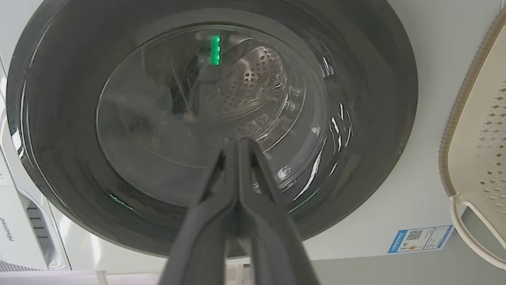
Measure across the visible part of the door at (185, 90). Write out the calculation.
Real size ≈ 44.8 cm
Edges: (9, 113), (414, 61)
Size in the image = √((414 - 9)² + (113 - 61)²) = 408 px
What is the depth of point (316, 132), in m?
0.507
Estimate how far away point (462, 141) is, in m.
0.493
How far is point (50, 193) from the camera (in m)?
0.450
